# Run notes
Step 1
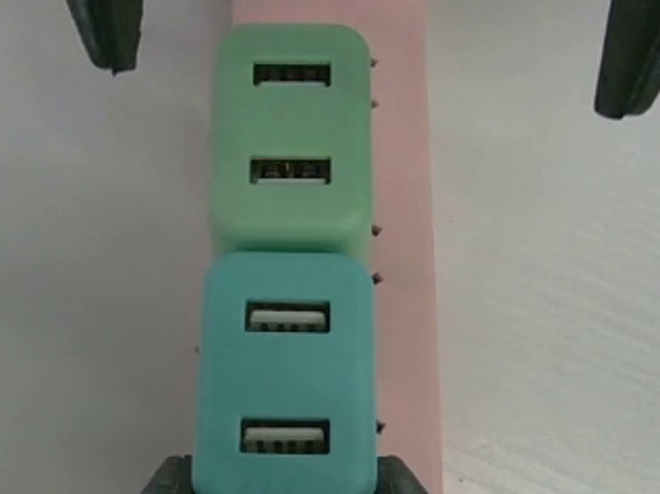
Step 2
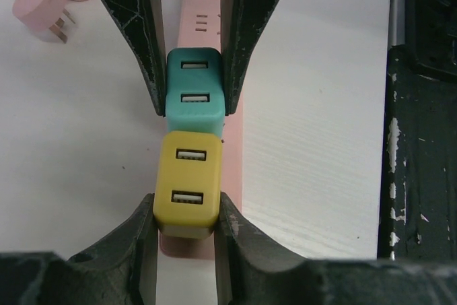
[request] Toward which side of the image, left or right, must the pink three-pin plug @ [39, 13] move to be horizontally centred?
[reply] Right.
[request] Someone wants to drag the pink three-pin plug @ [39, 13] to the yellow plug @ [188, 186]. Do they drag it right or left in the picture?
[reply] Right.
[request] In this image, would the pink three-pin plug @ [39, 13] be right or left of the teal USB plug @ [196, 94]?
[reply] Left.
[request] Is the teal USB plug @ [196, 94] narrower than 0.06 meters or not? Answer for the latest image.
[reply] Yes.
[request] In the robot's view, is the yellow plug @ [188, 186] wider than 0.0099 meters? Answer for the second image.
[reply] Yes.
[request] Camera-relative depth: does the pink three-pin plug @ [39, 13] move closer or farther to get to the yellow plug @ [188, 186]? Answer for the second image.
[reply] Closer.
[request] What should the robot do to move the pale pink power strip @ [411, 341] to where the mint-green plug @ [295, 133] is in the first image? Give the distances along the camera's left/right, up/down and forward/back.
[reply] Left by 0.023 meters, up by 0.031 meters, back by 0.043 meters.
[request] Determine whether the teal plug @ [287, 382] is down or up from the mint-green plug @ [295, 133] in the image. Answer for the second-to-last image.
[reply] Down.
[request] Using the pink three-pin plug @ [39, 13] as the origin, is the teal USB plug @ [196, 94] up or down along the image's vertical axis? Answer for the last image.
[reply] Down.
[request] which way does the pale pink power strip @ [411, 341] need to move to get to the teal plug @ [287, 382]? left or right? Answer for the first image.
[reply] Left.
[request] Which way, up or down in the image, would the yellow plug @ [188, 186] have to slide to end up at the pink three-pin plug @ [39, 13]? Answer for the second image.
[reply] Up.
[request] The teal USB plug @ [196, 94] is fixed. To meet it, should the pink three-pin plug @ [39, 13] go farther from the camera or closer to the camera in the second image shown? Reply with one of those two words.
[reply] Closer.
